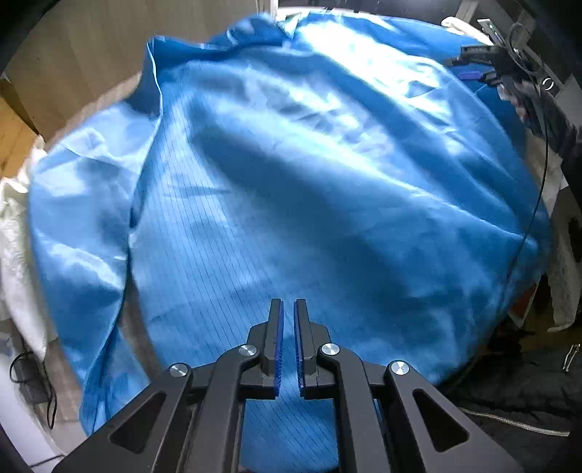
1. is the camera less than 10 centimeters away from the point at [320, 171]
No.
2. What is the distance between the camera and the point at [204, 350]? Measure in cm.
It's about 14.8 centimeters away.
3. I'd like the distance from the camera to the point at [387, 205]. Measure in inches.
That's 6.6 inches.
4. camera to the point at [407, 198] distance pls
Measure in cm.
It's roughly 16.5 centimeters from the lens.
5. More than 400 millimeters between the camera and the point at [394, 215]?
No.
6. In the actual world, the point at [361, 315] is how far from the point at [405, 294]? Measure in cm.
That's roughly 4.1 centimeters.
